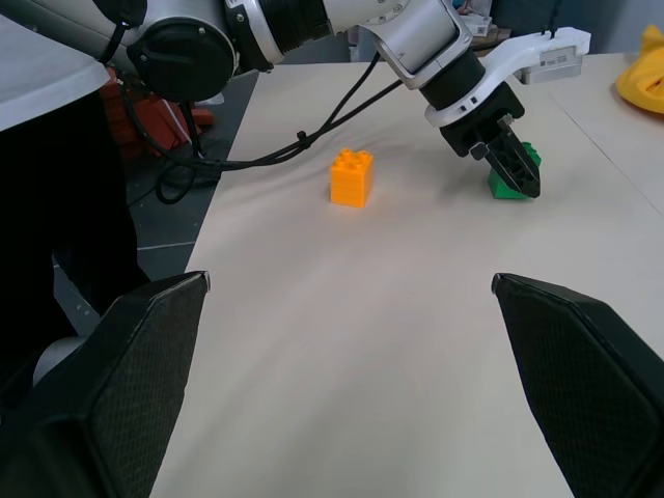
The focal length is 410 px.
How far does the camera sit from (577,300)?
0.073m

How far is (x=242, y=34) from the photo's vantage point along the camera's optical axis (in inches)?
11.00

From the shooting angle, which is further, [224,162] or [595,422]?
[224,162]

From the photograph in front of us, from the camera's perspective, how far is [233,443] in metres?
0.205

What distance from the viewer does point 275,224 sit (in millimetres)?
341

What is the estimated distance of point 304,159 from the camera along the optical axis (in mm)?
415

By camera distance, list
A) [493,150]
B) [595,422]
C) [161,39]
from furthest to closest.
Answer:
[493,150], [161,39], [595,422]

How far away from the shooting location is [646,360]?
2.40 inches

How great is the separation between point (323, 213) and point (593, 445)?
0.294m

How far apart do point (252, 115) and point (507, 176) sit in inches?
12.28

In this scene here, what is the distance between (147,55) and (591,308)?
0.281 m

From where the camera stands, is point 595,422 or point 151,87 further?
point 151,87

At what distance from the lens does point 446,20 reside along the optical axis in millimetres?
288

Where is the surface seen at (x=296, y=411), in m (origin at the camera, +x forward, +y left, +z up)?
(0.217, 0.017, -0.088)

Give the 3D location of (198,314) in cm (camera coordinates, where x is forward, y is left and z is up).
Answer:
(9.5, 3.0, -1.6)

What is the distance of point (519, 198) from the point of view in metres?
0.354

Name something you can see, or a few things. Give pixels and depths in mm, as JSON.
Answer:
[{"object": "gripped green cube", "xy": [502, 191], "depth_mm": 346}, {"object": "orange-yellow cube", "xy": [353, 178], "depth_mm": 336}]

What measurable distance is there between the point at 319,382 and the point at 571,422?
0.171 m
